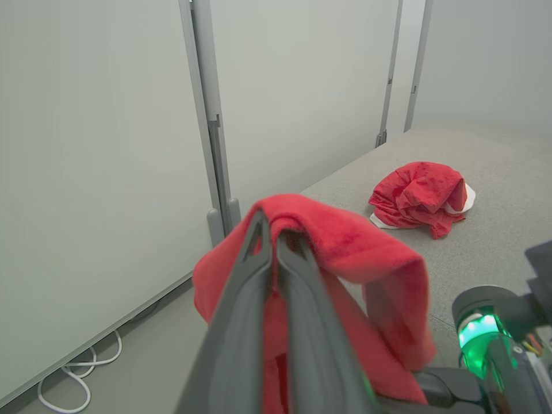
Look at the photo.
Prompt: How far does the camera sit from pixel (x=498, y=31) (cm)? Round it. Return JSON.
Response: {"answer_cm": 98}

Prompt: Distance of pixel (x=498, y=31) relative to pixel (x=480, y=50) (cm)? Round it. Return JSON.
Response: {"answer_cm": 8}

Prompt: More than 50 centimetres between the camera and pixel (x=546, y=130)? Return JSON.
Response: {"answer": true}

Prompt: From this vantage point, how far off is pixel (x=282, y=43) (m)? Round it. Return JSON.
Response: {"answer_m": 0.80}

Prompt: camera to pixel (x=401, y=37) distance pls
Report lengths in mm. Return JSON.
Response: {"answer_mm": 1262}

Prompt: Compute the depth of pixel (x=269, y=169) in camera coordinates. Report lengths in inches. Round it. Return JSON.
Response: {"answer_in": 38}

